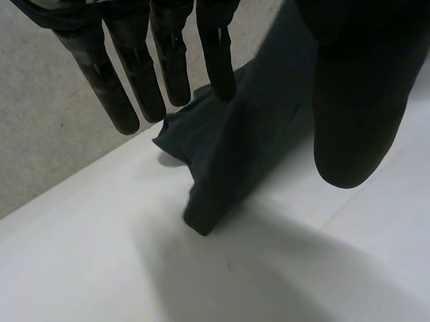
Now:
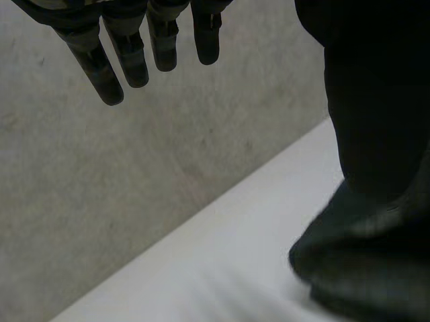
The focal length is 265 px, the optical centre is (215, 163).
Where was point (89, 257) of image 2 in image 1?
[36, 158]
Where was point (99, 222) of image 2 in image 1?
[46, 119]
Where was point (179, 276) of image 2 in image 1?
[136, 167]
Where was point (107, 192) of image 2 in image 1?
[54, 85]
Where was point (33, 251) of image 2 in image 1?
out of view
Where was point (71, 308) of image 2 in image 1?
[19, 210]
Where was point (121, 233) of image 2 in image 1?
[74, 135]
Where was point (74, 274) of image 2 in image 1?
[21, 175]
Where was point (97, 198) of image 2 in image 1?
[43, 91]
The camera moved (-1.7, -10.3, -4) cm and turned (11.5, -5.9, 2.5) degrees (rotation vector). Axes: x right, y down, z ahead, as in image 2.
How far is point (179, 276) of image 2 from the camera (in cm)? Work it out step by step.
Match in image 1: (136, 167)
Lens distortion: small
Corrected for the turn = (136, 167) rotated by (-11.5, 5.9, -2.5) degrees = (165, 223)
Shift in y = 223 - 276 = -53 px
Pixels from centre = 223 - 163 = 60 px
Depth = (focal length × move down - pixels from centre × move ahead) / shift = (265 × (-10.3) - 60 × (-4)) / (-53) = (-2729.5 - (-240)) / (-53) = -2489.5 / (-53) = 47.0 cm
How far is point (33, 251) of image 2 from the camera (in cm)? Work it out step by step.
Match in image 1: out of view, so can't triangulate
Depth ≈ 56.4 cm
